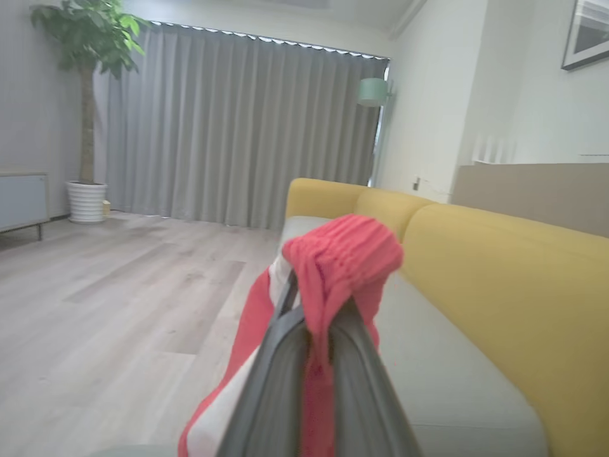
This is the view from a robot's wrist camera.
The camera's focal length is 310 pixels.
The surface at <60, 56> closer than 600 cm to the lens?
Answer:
Yes.
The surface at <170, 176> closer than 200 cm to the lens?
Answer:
No.
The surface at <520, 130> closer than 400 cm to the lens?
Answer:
Yes.
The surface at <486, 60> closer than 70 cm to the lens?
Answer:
No.
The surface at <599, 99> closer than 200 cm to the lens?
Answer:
Yes.
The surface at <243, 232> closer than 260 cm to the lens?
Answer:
No.
